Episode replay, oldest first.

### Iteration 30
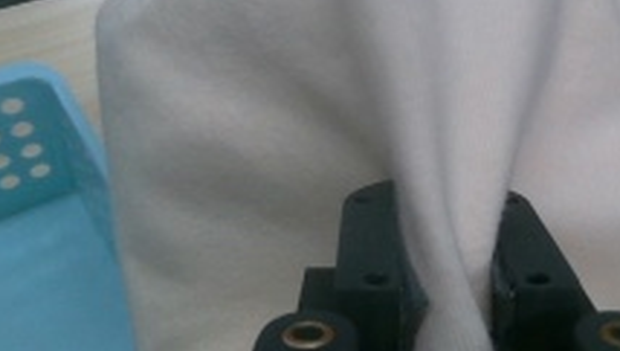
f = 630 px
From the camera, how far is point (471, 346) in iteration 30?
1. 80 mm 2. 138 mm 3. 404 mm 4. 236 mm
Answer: 1. 80 mm

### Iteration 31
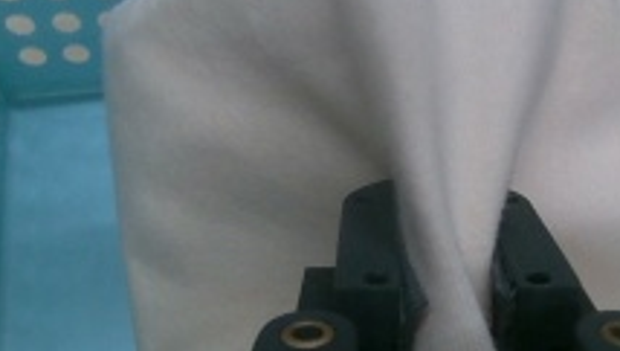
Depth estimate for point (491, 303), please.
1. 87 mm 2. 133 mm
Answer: 1. 87 mm
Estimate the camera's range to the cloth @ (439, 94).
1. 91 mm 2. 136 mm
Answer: 1. 91 mm

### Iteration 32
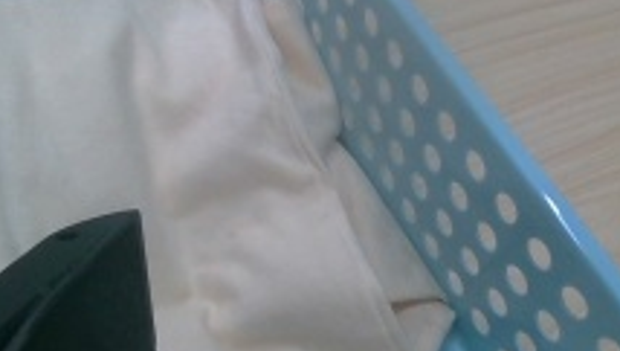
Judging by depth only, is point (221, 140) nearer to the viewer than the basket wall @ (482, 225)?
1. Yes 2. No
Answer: 2. No
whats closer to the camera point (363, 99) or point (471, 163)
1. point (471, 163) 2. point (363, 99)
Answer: 1. point (471, 163)
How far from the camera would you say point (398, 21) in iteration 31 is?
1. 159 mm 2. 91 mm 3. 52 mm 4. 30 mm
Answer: 2. 91 mm
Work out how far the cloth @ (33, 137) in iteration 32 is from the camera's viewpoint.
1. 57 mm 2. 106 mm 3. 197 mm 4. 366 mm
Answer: 3. 197 mm
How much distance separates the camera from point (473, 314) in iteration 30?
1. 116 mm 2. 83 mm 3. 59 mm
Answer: 2. 83 mm
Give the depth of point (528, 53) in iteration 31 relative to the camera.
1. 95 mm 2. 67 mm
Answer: 1. 95 mm
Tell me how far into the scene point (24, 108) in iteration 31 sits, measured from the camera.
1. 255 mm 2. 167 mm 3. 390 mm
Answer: 1. 255 mm
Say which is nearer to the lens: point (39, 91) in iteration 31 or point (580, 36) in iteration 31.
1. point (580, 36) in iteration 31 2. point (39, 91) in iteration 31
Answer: 1. point (580, 36) in iteration 31
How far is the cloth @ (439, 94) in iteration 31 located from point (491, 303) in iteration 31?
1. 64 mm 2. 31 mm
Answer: 2. 31 mm
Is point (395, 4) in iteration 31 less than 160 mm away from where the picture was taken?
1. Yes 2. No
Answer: 1. Yes
